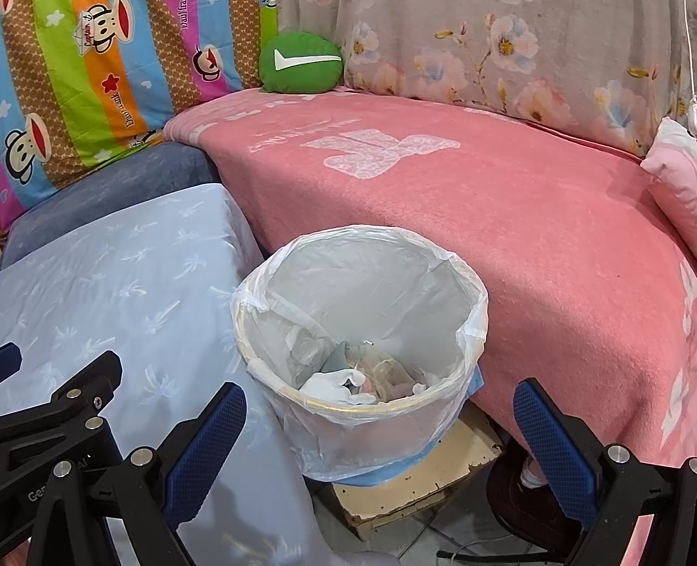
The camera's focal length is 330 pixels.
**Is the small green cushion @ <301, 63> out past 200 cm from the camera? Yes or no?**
No.

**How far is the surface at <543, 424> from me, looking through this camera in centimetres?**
8.0

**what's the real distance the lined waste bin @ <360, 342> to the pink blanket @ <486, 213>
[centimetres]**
26.4

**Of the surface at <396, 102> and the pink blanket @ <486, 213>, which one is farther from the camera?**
surface at <396, 102>

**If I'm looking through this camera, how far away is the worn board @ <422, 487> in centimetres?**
39.1

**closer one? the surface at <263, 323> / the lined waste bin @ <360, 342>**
surface at <263, 323>

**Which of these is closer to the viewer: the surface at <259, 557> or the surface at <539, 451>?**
surface at <539, 451>

